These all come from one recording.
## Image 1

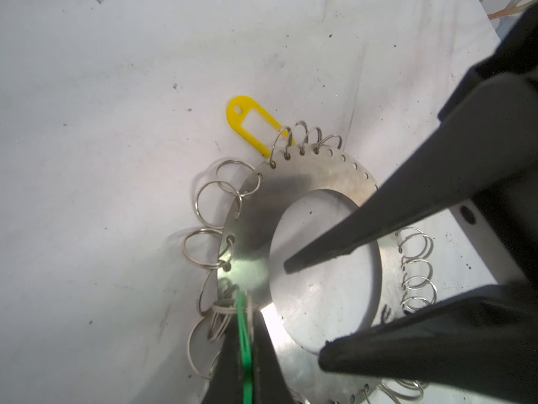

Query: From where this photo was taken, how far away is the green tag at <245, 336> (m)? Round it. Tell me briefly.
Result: Somewhere near 0.08 m.
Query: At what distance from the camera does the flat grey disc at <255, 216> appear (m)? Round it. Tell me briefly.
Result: About 0.12 m.
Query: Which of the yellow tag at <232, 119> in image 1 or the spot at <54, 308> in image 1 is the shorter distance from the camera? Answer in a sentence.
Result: The spot at <54, 308> in image 1 is the nearer one.
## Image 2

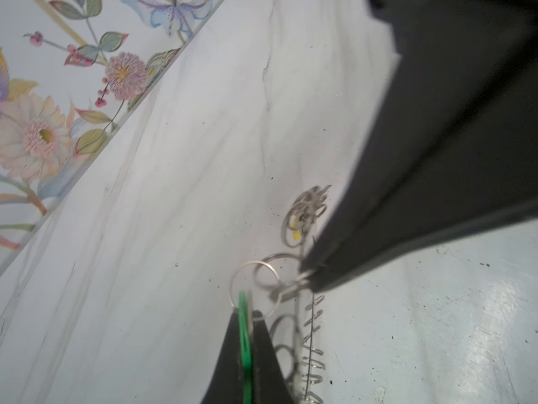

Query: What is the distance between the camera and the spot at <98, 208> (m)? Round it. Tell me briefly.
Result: Roughly 0.35 m from the viewpoint.
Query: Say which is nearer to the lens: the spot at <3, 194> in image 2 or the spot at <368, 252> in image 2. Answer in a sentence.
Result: That's the spot at <368, 252> in image 2.
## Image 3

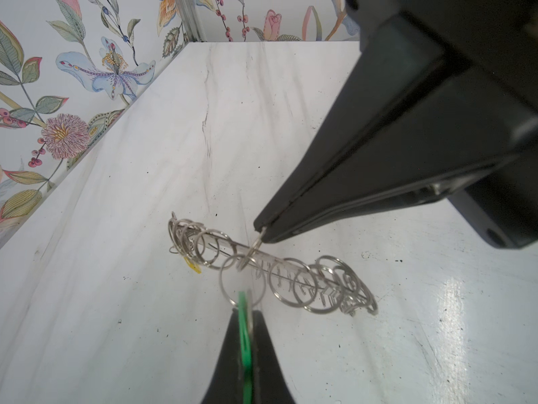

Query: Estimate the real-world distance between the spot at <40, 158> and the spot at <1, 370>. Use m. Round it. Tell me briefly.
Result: Approximately 0.32 m.
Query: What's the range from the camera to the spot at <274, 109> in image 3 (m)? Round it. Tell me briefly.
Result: Around 0.42 m.
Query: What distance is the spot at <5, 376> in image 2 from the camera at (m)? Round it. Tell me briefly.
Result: About 0.28 m.
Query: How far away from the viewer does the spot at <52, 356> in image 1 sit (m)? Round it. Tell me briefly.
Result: 0.07 m, roughly.
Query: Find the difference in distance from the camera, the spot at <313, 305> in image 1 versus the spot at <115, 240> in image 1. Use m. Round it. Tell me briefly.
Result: 0.05 m farther.
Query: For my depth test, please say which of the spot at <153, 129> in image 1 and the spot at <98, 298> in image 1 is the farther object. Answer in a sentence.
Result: I'd go with the spot at <153, 129> in image 1.
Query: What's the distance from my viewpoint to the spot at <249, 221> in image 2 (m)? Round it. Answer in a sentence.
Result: Its depth is about 0.29 m.
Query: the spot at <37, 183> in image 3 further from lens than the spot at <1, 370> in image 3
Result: yes
